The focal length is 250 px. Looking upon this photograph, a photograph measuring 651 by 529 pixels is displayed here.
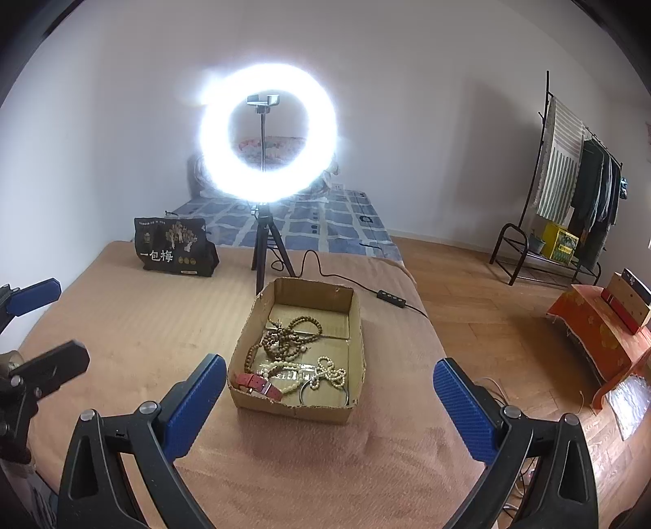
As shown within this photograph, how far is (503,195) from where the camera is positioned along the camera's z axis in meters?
1.61

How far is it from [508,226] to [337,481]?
1909mm

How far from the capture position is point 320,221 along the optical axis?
1010 mm

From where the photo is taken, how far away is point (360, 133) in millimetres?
1463

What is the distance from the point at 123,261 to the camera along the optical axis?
57.0 cm

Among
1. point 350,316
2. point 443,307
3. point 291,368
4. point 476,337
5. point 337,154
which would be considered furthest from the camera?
point 337,154

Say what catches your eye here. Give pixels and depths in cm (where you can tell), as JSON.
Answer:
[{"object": "lit ring light", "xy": [269, 132]}, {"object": "clothes rack", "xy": [570, 191]}, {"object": "black printed bag", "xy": [177, 248], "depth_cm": 53.3}, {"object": "red strap", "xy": [257, 383], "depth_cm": 28.2}, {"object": "orange-draped stand", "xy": [602, 342]}, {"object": "white pearl strand", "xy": [330, 374]}]

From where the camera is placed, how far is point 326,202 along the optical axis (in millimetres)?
1265

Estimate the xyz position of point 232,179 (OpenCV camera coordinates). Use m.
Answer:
(-0.189, -0.206, 0.444)

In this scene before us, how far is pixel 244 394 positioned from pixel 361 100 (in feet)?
5.72

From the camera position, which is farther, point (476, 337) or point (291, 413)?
point (476, 337)

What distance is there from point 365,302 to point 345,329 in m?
0.12

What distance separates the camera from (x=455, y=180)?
1.60 metres

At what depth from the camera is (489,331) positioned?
1.01 metres

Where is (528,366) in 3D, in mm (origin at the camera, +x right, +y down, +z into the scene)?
(916, 378, 819)

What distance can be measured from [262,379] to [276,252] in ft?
1.56

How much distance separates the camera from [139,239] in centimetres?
51.6

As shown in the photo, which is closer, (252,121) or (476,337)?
(476,337)
